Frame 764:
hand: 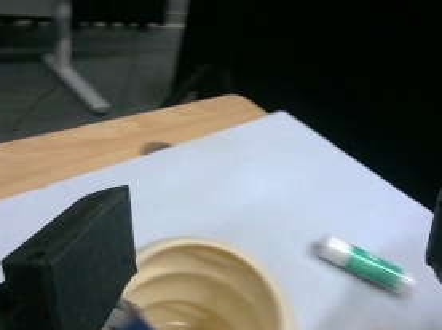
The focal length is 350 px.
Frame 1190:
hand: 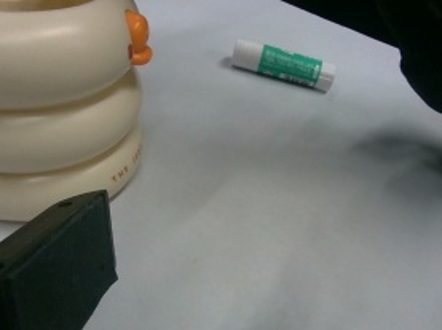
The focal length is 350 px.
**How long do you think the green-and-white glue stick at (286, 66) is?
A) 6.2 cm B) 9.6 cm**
B) 9.6 cm

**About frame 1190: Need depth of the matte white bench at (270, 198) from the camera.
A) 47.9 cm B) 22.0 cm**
B) 22.0 cm

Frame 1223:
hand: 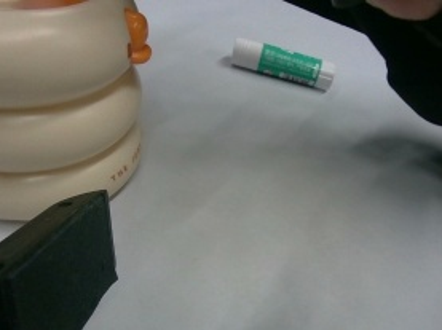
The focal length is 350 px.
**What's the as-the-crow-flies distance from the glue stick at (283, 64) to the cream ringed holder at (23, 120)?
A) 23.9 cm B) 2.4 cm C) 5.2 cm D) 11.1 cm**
A) 23.9 cm

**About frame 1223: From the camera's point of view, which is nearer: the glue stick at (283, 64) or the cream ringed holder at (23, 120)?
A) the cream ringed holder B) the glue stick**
A) the cream ringed holder

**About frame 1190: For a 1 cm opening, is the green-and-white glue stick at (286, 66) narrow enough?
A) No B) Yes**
A) No

